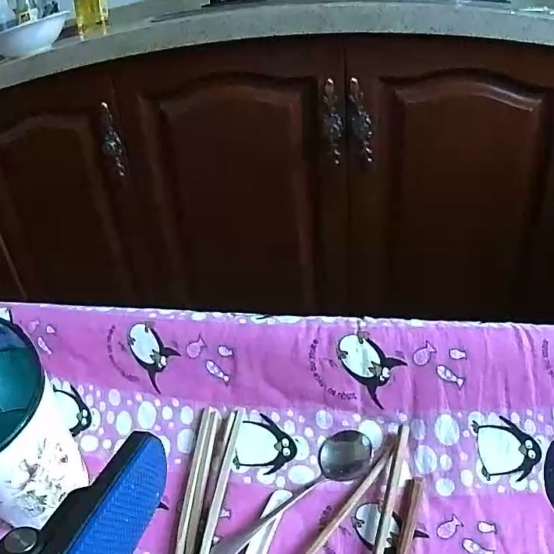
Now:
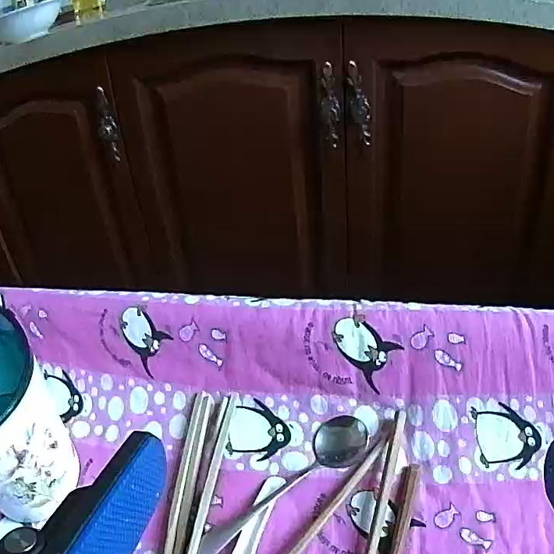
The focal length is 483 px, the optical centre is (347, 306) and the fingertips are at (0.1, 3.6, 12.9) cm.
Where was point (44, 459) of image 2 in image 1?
[55, 472]
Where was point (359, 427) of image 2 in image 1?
[363, 442]
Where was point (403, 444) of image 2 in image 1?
[407, 457]
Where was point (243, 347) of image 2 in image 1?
[250, 363]
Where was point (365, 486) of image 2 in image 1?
[369, 498]
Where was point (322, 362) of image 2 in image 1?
[327, 378]
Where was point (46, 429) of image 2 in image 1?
[57, 444]
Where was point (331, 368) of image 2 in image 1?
[335, 384]
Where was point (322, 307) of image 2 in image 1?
[326, 324]
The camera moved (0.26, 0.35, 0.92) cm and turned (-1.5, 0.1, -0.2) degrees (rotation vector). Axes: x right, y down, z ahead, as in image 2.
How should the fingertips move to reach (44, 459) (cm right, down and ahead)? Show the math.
In image 1: (55, 472)
Lens distortion: too large to triangulate
Depth ≈ 27.6 cm
Right of the camera ≈ -21.1 cm
Down from the camera ≈ 10.6 cm
From the fingertips = (right, down, depth) − fingertips = (-21.1, 10.6, 27.6) − (0.1, 3.6, 12.9) = (-21.2, 7.0, 14.7) cm
Between the fingers? no
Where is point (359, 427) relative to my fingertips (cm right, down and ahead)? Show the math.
In image 1: (363, 442)
Lens distortion: small
Corrected for the turn = (363, 442) rotated by (1.5, -0.1, 0.2) degrees = (362, 428)
Parallax in x = 362 − 359 = 3 px, too small to triangulate
Depth ≈ 34.9 cm
Right of the camera ≈ 0.9 cm
Down from the camera ≈ 9.0 cm
From the fingertips = (right, down, depth) − fingertips = (0.9, 9.0, 34.9) − (0.1, 3.6, 12.9) = (0.8, 5.4, 22.0) cm
Between the fingers? no
